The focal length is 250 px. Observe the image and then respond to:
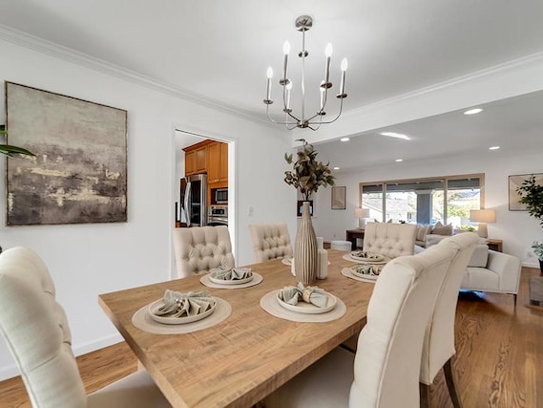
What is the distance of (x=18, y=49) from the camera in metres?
1.70

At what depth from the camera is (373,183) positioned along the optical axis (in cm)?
778

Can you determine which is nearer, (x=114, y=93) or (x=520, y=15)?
(x=520, y=15)

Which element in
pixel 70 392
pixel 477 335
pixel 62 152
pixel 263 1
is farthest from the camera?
pixel 477 335

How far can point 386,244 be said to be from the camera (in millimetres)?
2461

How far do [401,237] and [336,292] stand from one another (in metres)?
1.37

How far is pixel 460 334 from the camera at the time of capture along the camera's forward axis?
8.17ft

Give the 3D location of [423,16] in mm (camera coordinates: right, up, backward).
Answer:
(929, 1153, -1596)

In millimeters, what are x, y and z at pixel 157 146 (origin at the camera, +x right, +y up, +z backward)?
(-1130, 566, -2421)

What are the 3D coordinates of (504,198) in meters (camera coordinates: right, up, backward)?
(5.10, 0.12, -5.79)

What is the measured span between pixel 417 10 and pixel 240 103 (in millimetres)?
1830

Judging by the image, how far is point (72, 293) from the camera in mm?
1904

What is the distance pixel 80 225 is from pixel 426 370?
248 cm

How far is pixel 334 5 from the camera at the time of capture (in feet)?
4.88

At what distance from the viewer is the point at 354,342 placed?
155 cm

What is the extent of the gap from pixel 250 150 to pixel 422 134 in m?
2.85

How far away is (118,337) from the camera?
7.10ft

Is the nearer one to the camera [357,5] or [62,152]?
[357,5]

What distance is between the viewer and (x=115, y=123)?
2.12m

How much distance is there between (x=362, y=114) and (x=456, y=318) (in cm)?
253

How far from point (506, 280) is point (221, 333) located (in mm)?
3787

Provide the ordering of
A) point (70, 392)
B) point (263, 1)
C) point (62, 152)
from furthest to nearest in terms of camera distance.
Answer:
1. point (62, 152)
2. point (263, 1)
3. point (70, 392)

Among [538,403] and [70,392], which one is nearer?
[70,392]
